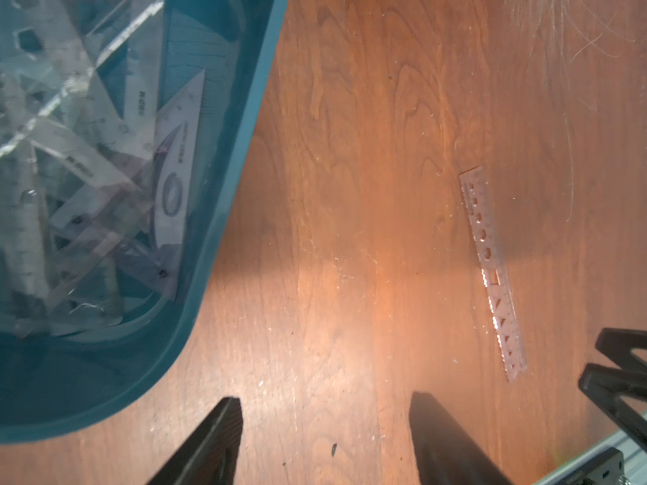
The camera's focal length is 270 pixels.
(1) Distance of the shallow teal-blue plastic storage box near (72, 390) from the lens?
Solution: The shallow teal-blue plastic storage box near (72, 390) sits about 4.6 inches away.
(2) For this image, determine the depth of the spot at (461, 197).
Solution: Estimated at 9.8 inches.
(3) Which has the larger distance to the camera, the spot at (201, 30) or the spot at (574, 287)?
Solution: The spot at (574, 287) is further.
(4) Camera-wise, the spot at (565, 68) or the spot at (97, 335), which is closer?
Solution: That's the spot at (97, 335).
